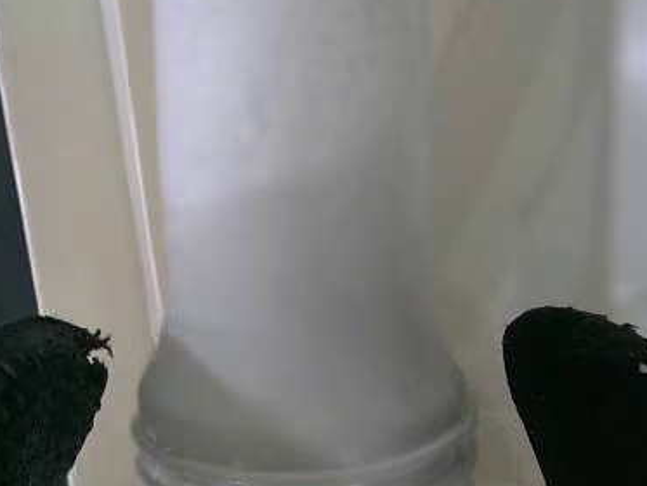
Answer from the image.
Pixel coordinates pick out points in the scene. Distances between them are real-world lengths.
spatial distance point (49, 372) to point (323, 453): 0.033 meters
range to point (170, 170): 0.086 meters
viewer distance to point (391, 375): 0.085 meters
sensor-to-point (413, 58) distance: 0.091 meters
